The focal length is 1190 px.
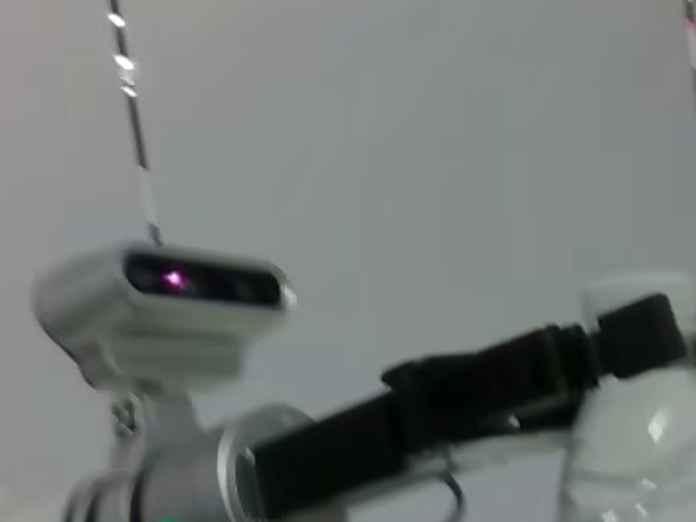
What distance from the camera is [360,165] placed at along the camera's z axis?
2.682ft

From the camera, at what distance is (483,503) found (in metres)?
0.840

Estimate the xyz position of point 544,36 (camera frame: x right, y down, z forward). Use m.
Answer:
(0.139, -0.158, 0.844)

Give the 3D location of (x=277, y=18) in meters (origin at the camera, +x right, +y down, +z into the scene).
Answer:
(-0.046, -0.160, 0.809)

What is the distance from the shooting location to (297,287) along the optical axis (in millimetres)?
808

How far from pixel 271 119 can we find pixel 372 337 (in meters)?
0.160

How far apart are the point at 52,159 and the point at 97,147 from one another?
0.028 meters

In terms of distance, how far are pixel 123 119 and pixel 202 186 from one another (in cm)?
6.4

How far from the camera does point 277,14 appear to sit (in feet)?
2.654

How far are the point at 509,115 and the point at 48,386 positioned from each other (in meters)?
0.357

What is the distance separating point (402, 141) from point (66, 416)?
0.284 m

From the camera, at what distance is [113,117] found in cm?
78.8

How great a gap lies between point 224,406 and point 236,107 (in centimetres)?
19.7

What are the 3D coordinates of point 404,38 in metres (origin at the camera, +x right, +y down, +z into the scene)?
(0.039, -0.152, 0.825)

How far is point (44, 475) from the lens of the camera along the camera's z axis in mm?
776

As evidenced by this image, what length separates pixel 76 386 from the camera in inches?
30.76

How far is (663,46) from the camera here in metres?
0.862

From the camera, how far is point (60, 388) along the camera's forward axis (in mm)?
779
